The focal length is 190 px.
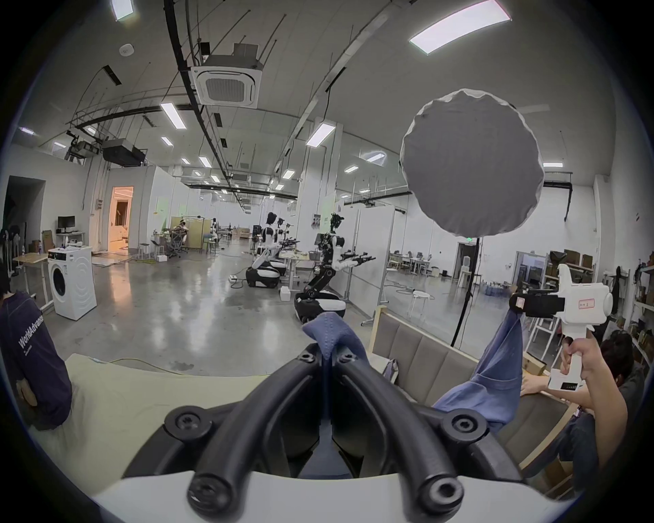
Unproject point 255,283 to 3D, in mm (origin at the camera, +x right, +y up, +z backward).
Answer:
(-1482, -433, -3850)

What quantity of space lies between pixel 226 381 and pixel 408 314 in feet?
11.144

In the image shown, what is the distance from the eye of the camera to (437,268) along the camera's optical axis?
7902 millimetres

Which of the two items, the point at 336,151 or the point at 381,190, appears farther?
the point at 381,190

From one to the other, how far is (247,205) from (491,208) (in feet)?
24.626

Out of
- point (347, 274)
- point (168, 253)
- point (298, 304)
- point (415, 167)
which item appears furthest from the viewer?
point (168, 253)

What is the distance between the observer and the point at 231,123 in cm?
511.1

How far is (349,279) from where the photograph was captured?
11.921 ft

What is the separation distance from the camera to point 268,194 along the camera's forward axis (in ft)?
22.568

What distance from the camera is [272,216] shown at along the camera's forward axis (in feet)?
12.809

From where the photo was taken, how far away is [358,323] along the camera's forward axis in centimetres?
276.4

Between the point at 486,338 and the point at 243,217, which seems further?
the point at 243,217

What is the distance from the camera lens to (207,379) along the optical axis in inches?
28.98

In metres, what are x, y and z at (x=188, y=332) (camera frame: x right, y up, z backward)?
(-1.587, -0.811, -1.762)

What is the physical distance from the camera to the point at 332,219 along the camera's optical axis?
2.627 meters

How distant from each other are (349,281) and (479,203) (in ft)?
9.714

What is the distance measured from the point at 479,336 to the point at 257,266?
463.9 cm

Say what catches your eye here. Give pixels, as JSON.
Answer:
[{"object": "blue fabric", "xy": [329, 333]}]
